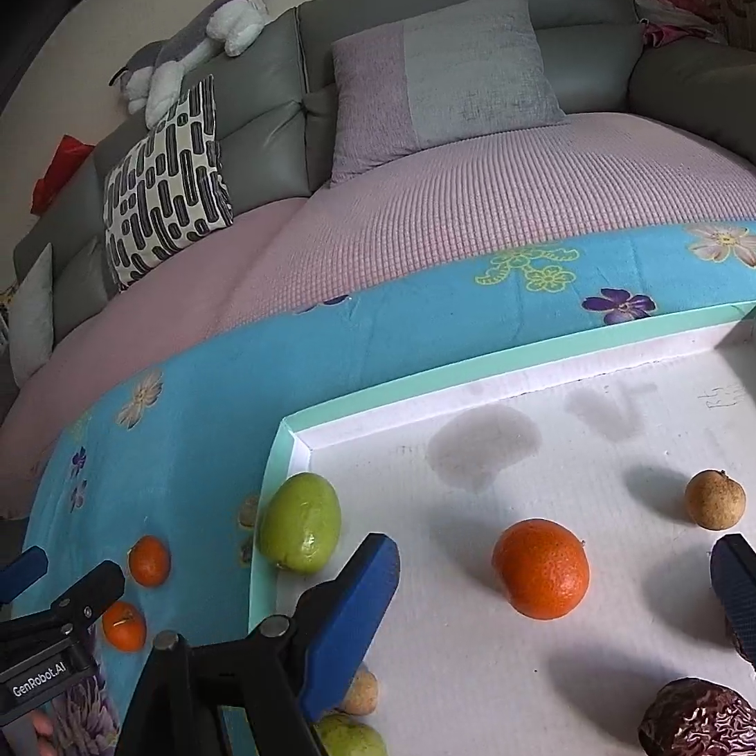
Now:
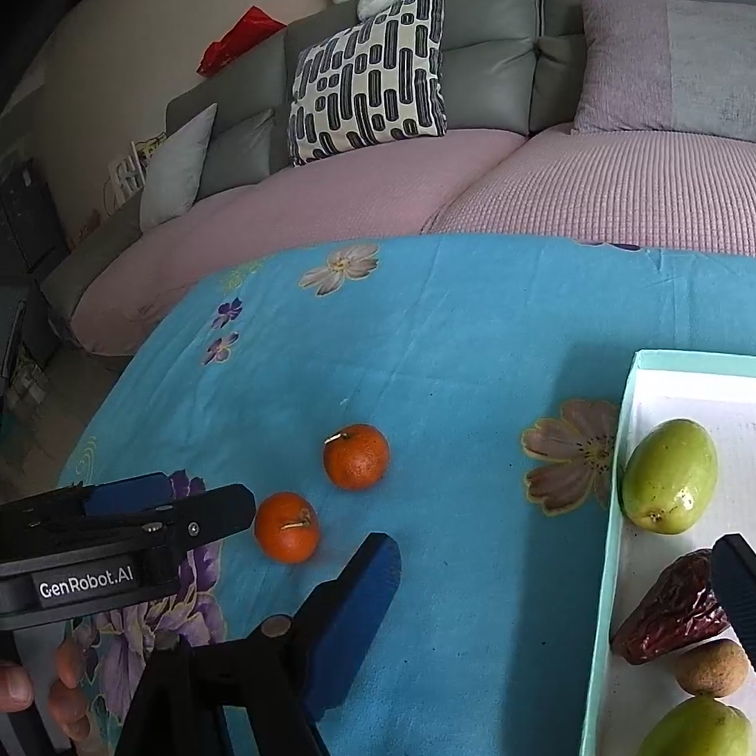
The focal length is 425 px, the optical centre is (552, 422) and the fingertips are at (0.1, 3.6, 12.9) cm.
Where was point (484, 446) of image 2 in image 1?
[222, 528]
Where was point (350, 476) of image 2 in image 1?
[144, 577]
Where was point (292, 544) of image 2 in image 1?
[125, 637]
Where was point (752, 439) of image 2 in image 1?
[399, 464]
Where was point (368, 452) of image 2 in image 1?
[150, 557]
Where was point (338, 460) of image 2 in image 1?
[134, 568]
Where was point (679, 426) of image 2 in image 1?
[289, 482]
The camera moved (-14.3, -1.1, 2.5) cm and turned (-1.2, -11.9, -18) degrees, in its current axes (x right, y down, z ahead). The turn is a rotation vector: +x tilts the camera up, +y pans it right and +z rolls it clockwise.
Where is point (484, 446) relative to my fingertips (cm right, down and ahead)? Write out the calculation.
Match in image 1: (222, 528)
Lens distortion: too large to triangulate
Depth ≈ 22.1 cm
Right of the camera = (x - centre x) × depth / focal length = (484 - 552) × 22.1 / 425 = -3.5 cm
Down from the camera = (y - centre y) × depth / focal length = (446 - 422) × 22.1 / 425 = 1.2 cm
From the fingertips = (right, down, depth) - fingertips = (-3.5, 1.2, 22.1) - (0.1, 3.6, 12.9) = (-3.6, -2.4, 9.2) cm
Between the fingers? no
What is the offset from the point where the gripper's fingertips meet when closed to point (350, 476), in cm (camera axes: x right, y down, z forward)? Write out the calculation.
Match in image 1: (144, 577)
Lens distortion: too large to triangulate
Depth ≈ 19.6 cm
Right of the camera ≈ -10.2 cm
Down from the camera ≈ 2.7 cm
From the fingertips = (right, down, depth) - fingertips = (-10.2, 2.7, 19.6) - (0.1, 3.6, 12.9) = (-10.3, -0.9, 6.7) cm
Between the fingers? no
